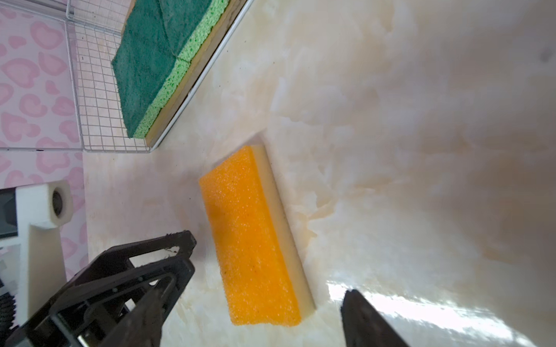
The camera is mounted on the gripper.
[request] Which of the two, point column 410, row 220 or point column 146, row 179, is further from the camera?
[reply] point column 146, row 179
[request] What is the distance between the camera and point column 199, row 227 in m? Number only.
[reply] 0.270
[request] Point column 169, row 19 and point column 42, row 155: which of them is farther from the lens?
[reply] point column 42, row 155
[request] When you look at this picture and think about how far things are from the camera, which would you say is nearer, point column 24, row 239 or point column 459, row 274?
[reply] point column 459, row 274
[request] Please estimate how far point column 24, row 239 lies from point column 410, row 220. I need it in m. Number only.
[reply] 0.230
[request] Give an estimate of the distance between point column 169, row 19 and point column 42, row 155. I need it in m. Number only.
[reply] 0.658
